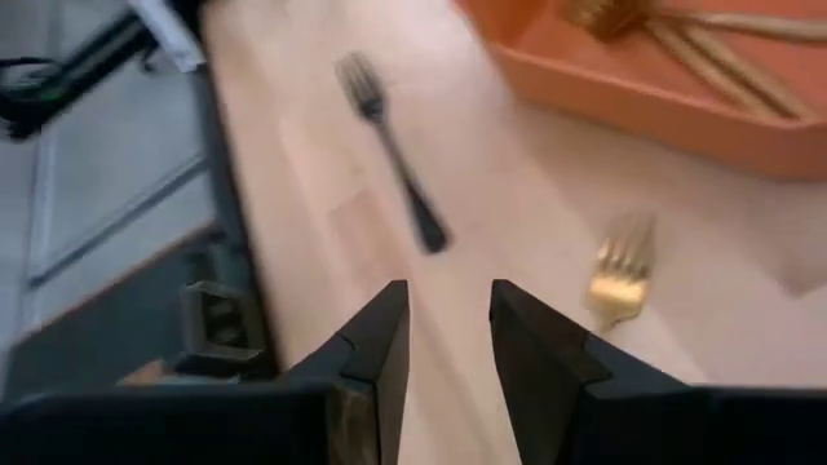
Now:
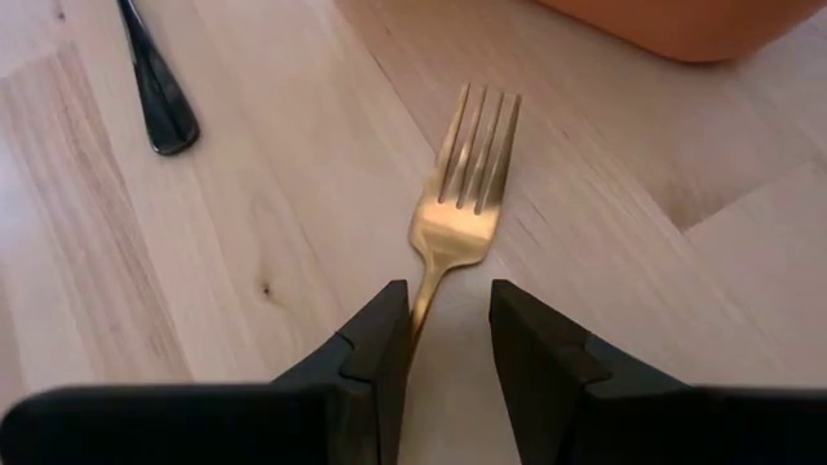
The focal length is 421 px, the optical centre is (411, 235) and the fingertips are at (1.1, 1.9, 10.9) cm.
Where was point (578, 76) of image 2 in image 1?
[701, 193]
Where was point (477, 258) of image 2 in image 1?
[633, 314]
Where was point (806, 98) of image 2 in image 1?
out of view
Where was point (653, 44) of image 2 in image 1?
[753, 171]
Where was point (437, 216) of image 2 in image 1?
[601, 288]
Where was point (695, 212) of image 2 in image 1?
[808, 283]
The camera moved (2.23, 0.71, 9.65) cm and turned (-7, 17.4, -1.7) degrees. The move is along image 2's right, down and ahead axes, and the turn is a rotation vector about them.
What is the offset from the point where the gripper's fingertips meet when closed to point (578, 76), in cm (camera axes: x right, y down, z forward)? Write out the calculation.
Same point in image 1: (701, 193)
Lens distortion: small
Corrected for the turn = (701, 193) rotated by (7, -17.4, 1.7) degrees = (546, 155)
Disparity in y = 155 − 76 = 79 px
Pixels from centre = 155 − 235 = -80 px
Depth = (focal length × move down − pixels from centre × move ahead) / disparity = (421 × 0.71 − (-80) × 9.65) / 79 = (298.91 − (-772)) / 79 = 1070.91 / 79 = 13.6 cm
Right of the camera = (x − centre x) × depth / focal length = (578 − 411) × 13.6 / 421 = 5.4 cm
Down from the camera = (y − centre y) × depth / focal length = (76 − 235) × 13.6 / 421 = -5.1 cm
From the fingertips = (right, down, depth) − fingertips = (5.4, -5.1, 13.6) − (1.1, 1.9, 10.9) = (4.3, -7.0, 2.7) cm
Between the fingers? no
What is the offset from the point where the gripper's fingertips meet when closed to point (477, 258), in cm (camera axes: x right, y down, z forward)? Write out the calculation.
Same point in image 1: (633, 314)
Lens distortion: small, but there's too little parallax to triangulate reliably
Depth by eye ≈ 11.8 cm
Right of the camera = (x − centre x) × depth / focal length = (477 − 411) × 11.8 / 421 = 1.8 cm
Down from the camera = (y − centre y) × depth / focal length = (258 − 235) × 11.8 / 421 = 0.6 cm
From the fingertips = (right, down, depth) − fingertips = (1.8, 0.6, 11.8) − (1.1, 1.9, 10.9) = (0.7, -1.3, 0.9) cm
Between the fingers? maybe
